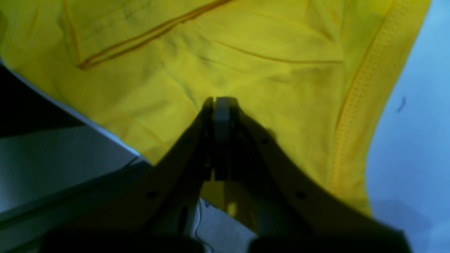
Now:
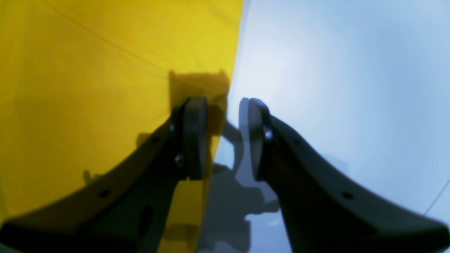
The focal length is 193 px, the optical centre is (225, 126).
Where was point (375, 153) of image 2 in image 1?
out of view
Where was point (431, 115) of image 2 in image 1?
out of view
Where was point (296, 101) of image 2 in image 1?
out of view
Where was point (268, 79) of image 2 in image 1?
out of view
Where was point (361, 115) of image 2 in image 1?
out of view
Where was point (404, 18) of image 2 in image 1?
out of view
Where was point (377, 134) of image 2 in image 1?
out of view
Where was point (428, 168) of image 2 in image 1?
out of view
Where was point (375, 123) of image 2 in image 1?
out of view
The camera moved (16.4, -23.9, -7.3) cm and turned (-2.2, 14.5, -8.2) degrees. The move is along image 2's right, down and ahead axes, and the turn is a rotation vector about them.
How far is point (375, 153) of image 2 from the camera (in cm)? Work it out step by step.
In image 1: out of view, so can't triangulate
Depth ≈ 15.4 cm
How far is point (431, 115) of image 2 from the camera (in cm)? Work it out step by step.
In image 1: out of view, so can't triangulate
Depth ≈ 14.8 cm
